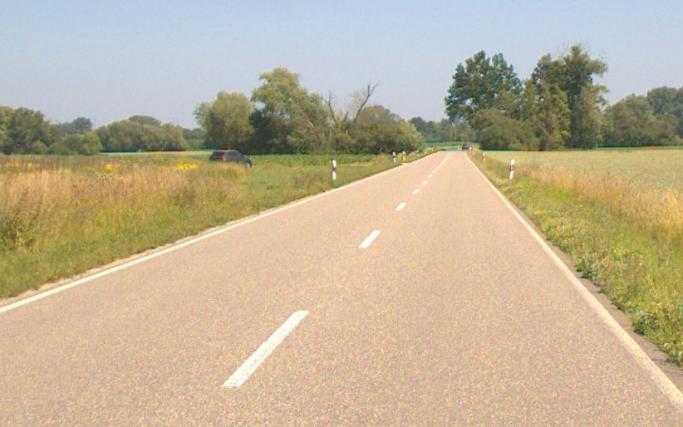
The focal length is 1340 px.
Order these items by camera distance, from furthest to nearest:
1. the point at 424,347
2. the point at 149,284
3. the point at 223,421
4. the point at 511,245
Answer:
1. the point at 511,245
2. the point at 149,284
3. the point at 424,347
4. the point at 223,421

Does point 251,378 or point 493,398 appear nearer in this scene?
point 493,398

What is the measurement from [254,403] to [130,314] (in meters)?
4.66

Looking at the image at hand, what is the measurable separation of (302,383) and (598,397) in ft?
6.40

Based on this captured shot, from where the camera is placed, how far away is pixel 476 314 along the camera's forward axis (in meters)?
12.3

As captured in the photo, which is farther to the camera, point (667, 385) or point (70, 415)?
point (667, 385)

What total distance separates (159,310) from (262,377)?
13.1 feet

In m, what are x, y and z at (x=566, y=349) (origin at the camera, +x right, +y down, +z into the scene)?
(1.72, 1.00, 10.24)

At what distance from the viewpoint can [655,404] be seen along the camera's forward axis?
7.94m

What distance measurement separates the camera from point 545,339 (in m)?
10.7

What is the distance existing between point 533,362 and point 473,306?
3289 millimetres

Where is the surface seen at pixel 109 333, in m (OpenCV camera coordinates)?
(-1.91, 0.94, 11.46)

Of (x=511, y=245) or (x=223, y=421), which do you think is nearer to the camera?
(x=223, y=421)

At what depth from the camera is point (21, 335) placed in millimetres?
11368

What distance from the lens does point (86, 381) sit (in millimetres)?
9059

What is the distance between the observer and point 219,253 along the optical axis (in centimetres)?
1955

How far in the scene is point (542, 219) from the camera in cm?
2684

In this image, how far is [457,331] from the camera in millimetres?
11235

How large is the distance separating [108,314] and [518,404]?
5.52 m

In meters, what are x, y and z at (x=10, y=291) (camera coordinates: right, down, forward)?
(-3.37, 0.75, 14.30)

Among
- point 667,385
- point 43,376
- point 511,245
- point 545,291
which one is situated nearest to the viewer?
point 667,385

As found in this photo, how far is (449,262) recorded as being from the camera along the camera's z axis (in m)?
17.8

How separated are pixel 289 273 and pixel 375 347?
6087 millimetres
